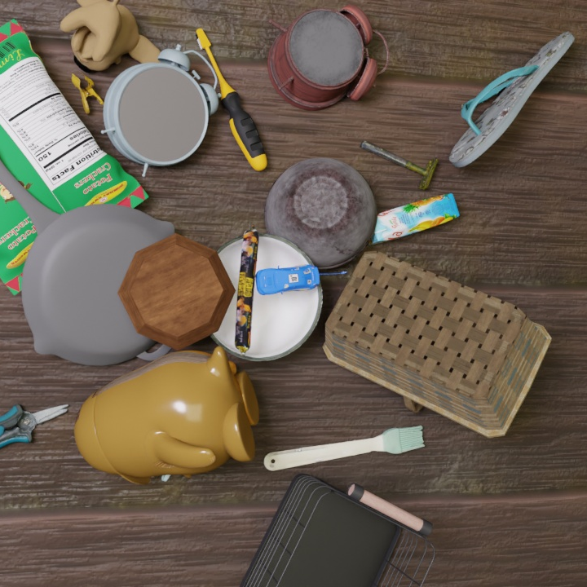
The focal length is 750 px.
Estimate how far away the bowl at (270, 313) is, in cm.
92.4
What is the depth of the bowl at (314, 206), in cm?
93.1
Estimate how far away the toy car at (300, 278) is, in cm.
86.7
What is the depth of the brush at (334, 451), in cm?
97.1
